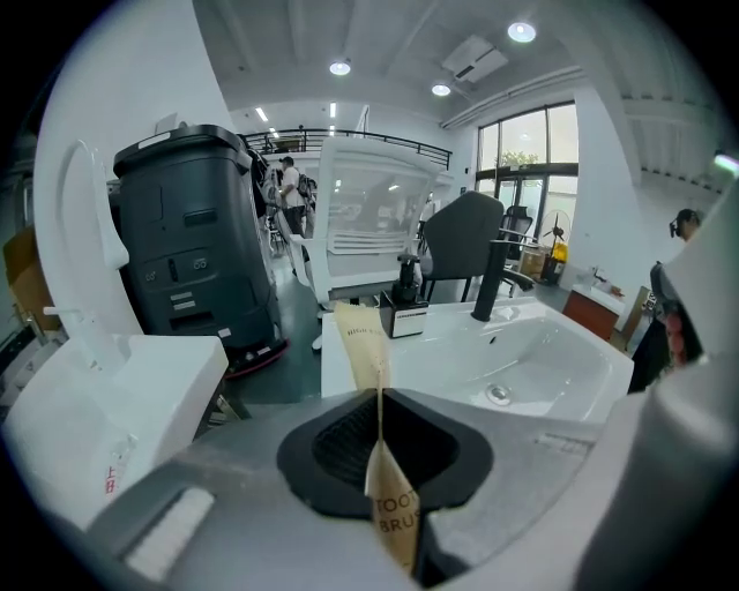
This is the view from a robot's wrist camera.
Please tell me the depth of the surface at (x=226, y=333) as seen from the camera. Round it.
58 cm

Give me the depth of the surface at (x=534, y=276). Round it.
275 cm

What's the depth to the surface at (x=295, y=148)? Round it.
383 cm

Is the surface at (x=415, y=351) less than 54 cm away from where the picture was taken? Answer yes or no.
yes

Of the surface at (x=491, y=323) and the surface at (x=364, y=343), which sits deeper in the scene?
the surface at (x=491, y=323)

